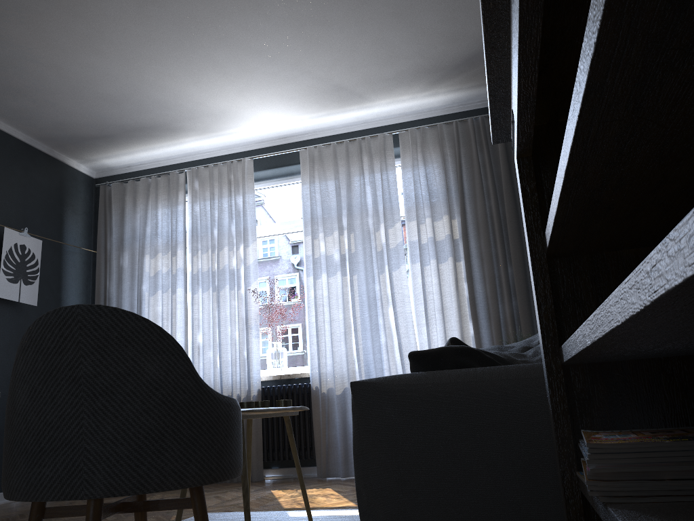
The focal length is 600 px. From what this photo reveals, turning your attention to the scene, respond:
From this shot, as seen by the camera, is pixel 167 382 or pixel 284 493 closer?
pixel 167 382

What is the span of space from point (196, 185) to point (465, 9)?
9.29 feet

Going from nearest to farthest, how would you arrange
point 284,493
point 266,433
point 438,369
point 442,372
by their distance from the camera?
point 442,372, point 438,369, point 284,493, point 266,433

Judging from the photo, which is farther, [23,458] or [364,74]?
[364,74]

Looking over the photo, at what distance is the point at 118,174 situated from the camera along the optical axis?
6.00 metres

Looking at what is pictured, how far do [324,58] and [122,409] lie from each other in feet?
11.4

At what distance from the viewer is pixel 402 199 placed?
539 cm

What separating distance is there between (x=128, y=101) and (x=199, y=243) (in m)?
1.34

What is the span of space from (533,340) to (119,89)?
12.6 feet

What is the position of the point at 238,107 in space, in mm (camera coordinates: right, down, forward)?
(-899, -1343, 4967)

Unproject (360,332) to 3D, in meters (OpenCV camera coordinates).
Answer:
(0.11, 0.50, 4.80)

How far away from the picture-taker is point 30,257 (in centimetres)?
495

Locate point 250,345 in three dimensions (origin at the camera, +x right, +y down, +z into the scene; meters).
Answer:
(-0.81, 0.63, 5.03)

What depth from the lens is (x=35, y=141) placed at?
5.29 metres

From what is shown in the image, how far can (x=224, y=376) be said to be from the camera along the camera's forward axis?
5.04 metres

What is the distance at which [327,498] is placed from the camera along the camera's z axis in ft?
12.0

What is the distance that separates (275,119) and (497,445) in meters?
4.34

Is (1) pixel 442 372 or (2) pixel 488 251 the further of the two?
(2) pixel 488 251

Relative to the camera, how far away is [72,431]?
4.71 feet

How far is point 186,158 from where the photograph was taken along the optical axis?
19.1ft

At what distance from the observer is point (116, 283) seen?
5529mm

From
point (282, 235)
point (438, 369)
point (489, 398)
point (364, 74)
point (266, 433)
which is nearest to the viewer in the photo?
point (489, 398)

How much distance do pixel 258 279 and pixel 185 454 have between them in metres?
4.13
